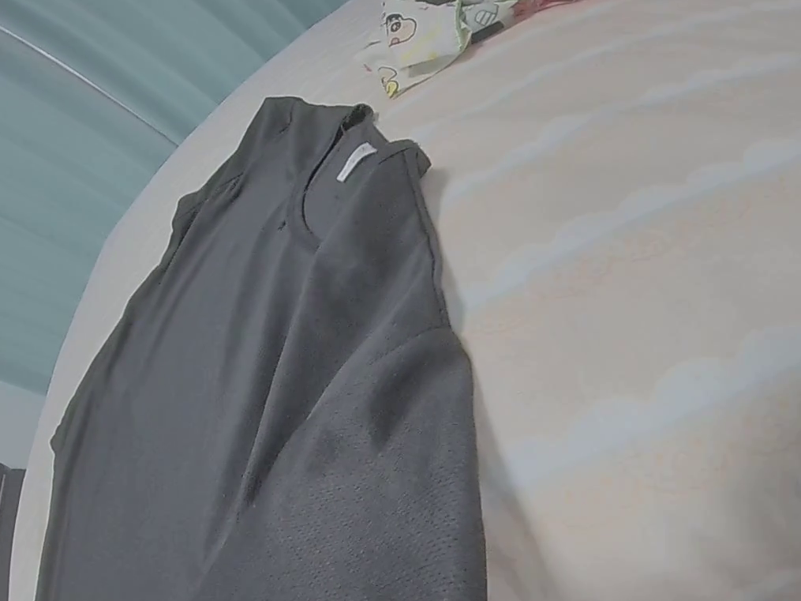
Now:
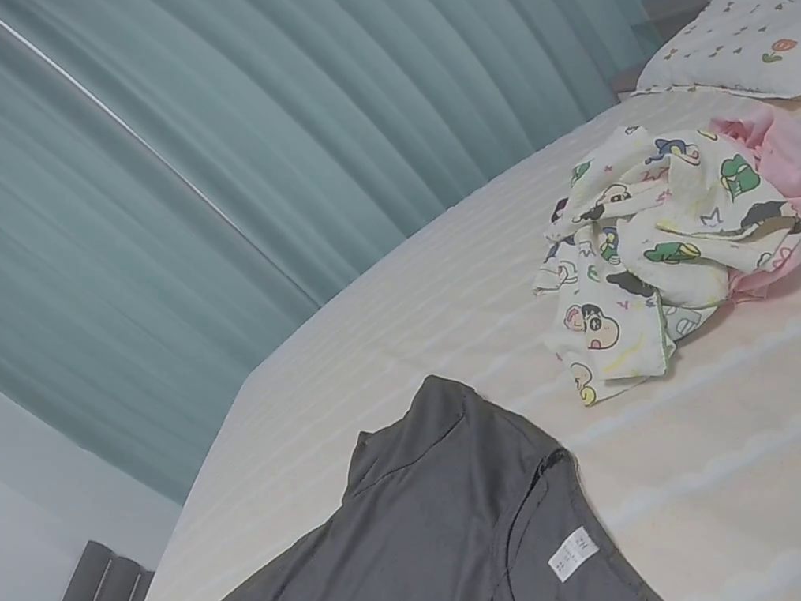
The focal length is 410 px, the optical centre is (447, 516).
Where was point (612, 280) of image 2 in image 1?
[421, 0]
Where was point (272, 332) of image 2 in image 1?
[134, 188]
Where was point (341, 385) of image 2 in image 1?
[188, 186]
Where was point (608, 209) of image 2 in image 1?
out of view
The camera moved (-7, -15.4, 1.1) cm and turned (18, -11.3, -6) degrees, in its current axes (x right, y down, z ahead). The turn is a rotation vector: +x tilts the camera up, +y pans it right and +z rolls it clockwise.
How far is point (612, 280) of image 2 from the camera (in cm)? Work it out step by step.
In image 1: (421, 0)
Lens distortion: too large to triangulate
Depth by eye: about 30.7 cm
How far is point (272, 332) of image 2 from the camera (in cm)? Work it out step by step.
In image 1: (134, 188)
Lens distortion: too large to triangulate
Depth by eye: about 164.1 cm
